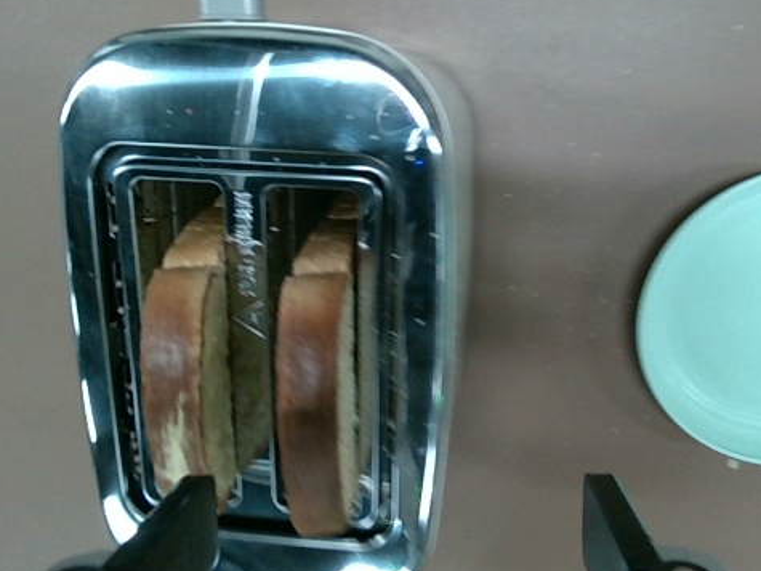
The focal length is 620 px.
Prompt: Camera's-eye view: which sideways move, left or right, would carry the gripper clear of the toaster?
Response: right

Prompt: As the wrist camera sees it, which direction, left or right, brings the gripper toward contact with the toaster?
Response: left

